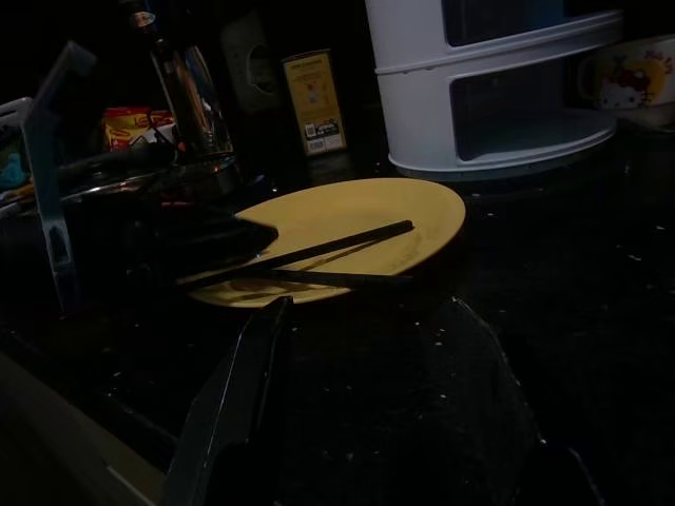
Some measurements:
From where the picture was taken, the plate seen at x=369, y=206 is about 14.7 inches away.
Of pixel x=188, y=56 and pixel x=284, y=219, the lower depth value goes to pixel x=284, y=219.
Pixel x=507, y=254 is at a depth of 10.2 inches.
From the viewpoint of this photo, pixel x=309, y=280 is 9.4 inches away.
